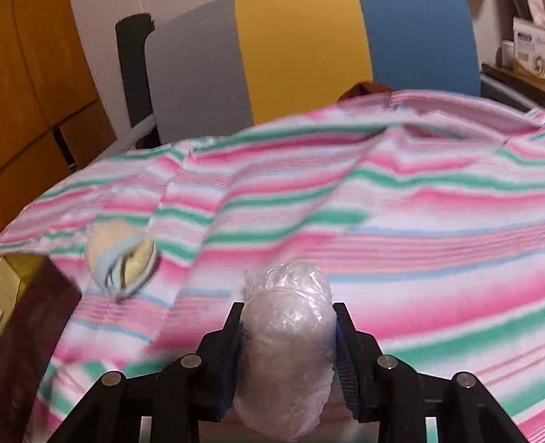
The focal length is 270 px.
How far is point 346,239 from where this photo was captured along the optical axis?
172mm

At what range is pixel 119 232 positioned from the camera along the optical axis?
18.1cm

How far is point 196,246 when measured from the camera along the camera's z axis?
0.738 ft

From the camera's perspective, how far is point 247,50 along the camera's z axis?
70.2 cm

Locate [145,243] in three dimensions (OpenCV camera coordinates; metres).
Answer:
(-0.092, 0.015, 0.180)

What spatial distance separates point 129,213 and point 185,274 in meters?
0.127

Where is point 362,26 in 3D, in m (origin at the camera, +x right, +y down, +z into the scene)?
(0.244, -0.564, 0.596)

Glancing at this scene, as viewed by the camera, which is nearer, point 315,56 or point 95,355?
point 95,355

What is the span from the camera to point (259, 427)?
0.084 meters

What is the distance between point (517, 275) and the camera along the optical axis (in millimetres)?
124

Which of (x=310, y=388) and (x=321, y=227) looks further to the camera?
(x=321, y=227)

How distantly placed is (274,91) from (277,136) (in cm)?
52.0

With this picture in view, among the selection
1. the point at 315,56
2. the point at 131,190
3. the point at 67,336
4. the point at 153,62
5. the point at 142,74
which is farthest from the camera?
the point at 142,74

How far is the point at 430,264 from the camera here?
149 millimetres

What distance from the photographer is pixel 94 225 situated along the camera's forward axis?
0.268 metres

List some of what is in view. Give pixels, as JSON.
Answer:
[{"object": "white carton", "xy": [530, 46]}]

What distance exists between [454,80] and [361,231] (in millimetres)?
776

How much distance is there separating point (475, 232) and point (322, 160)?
167 mm
